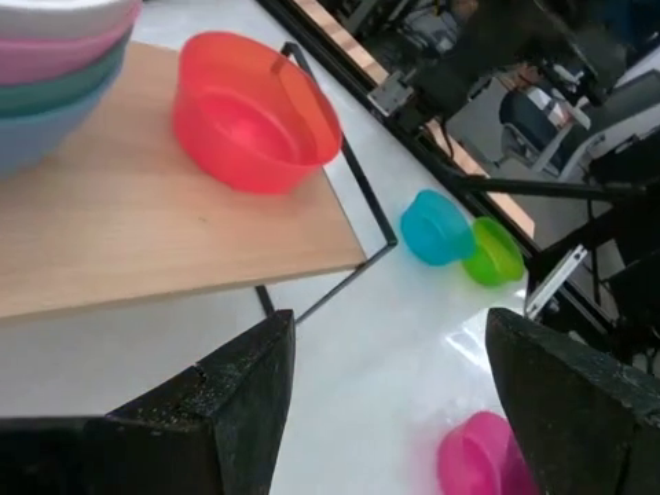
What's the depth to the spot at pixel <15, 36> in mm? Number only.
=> 141
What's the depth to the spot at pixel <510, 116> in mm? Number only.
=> 2470
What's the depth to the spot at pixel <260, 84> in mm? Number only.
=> 337
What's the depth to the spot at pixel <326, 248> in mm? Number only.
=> 324
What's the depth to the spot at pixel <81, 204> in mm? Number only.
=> 233
